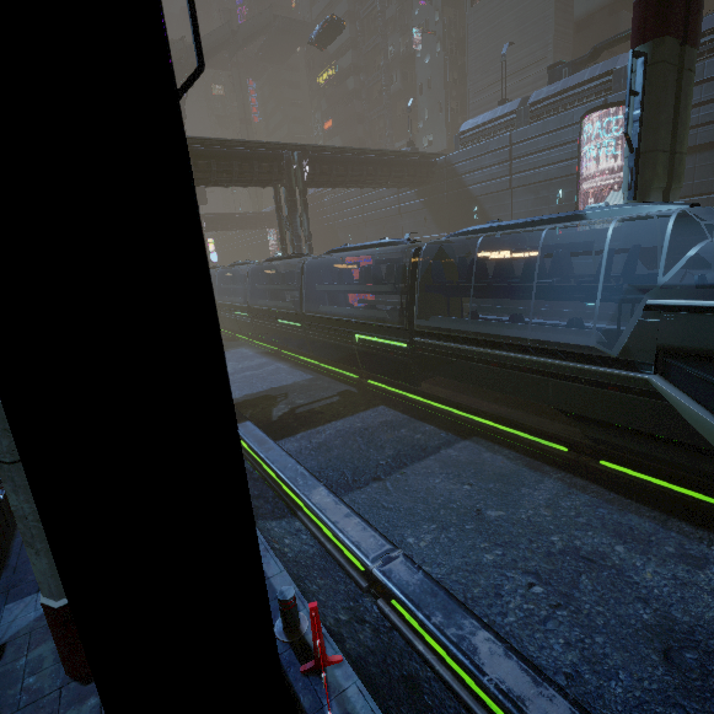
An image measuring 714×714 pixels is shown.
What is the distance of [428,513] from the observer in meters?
9.00

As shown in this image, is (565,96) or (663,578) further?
(565,96)

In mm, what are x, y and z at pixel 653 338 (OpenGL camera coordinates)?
(5616, 346, -7646)

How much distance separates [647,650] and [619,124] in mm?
25754

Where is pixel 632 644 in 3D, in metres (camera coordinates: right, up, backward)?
(3.96, -4.15, -5.77)

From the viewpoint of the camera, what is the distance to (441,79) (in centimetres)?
4580

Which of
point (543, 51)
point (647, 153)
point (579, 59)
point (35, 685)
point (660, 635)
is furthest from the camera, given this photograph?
point (543, 51)

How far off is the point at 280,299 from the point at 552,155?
64.5 ft

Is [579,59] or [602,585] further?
[579,59]

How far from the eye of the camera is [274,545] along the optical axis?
24.5ft

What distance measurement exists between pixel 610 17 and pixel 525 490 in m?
42.4

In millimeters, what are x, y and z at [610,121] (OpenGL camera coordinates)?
(14105, 13161, -22462)

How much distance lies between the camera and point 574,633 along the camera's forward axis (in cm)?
600

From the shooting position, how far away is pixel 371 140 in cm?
5565

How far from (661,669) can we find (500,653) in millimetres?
2363

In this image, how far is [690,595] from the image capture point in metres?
6.48

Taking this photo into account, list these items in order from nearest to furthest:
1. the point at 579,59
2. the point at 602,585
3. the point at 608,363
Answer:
the point at 602,585, the point at 608,363, the point at 579,59

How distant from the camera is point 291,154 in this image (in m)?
27.5

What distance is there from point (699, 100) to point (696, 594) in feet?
76.4

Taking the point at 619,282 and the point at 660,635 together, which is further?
the point at 619,282

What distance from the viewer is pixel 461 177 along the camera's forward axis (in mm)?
31322

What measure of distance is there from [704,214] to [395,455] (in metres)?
20.9

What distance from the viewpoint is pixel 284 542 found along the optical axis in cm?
789
